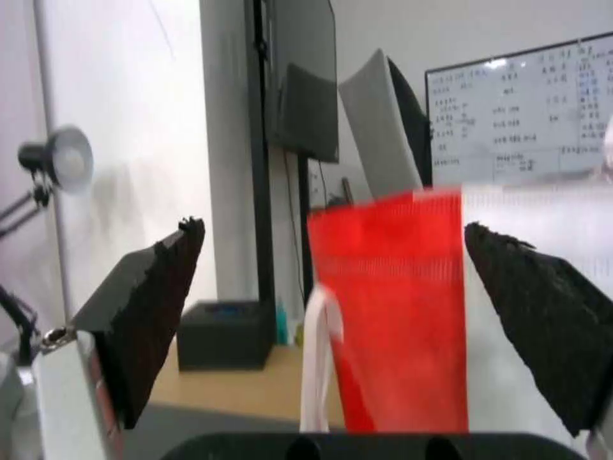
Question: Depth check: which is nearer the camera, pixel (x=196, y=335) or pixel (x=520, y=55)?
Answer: Pixel (x=196, y=335)

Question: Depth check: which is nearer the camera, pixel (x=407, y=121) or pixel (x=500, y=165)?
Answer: Pixel (x=407, y=121)

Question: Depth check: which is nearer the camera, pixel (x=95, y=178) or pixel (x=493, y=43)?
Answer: Pixel (x=95, y=178)

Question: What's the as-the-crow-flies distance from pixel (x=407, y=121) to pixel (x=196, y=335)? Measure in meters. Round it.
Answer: ~1.4 meters

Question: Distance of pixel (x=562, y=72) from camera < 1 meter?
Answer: No

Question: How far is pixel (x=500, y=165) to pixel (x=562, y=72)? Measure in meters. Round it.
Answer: ~0.6 meters

